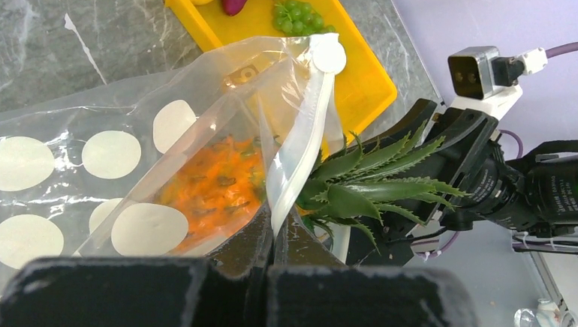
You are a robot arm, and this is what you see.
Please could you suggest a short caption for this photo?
Robot grippers handling a clear plastic bag
Work out which of the point at column 20, row 195 and the green spiky crown at column 350, row 202 is closer to the camera.
The green spiky crown at column 350, row 202
distance camera the point at column 556, row 70
In centimeters, please.
58.0 centimeters
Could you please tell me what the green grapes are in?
The green grapes are in a yellow tray.
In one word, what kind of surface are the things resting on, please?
Table
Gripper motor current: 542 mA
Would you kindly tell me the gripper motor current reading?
The gripper motor current reading is 542 mA.
State how much farther from the camera the point at column 412, row 33 is than the point at column 407, row 174. In centimeters, please.
48.4 centimeters
